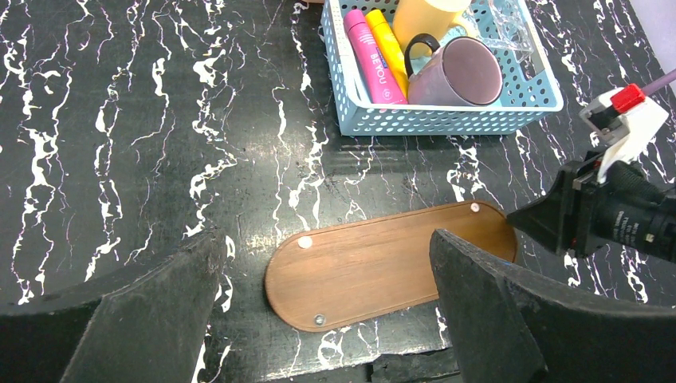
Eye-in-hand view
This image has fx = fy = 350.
Which is the closer of the two, the tray at <375, 267> or the light-blue basket at <446, 120>?
(1) the tray
(2) the light-blue basket

(1)

What is the Euclidean distance between the yellow toothpaste at <391, 48> and the light-blue basket at <446, 120>?
(1) 0.060 meters
(2) 0.133 meters

(2)

So how far away from us is the mauve mug at <466, 72> in this picture?
(1) 0.751 meters
(2) 0.408 meters
(3) 1.383 meters

(2)

Work out how far the yellow cup at <426, 16> is from the camera's viewpoint.
(1) 0.828 meters
(2) 0.423 meters
(3) 1.619 meters

(2)

what depth is the surface at <498, 42> at
(1) 0.486 meters
(2) 0.783 meters

(1)

Please estimate how far the magenta-pink toothpaste at <369, 56> lies from the tray at <375, 267>.
(1) 1.139 meters
(2) 0.137 meters
(3) 0.278 meters
(4) 0.562 meters

(3)

please estimate depth for the yellow toothpaste at <391, 48>
(1) 0.470 meters
(2) 0.857 meters

(1)

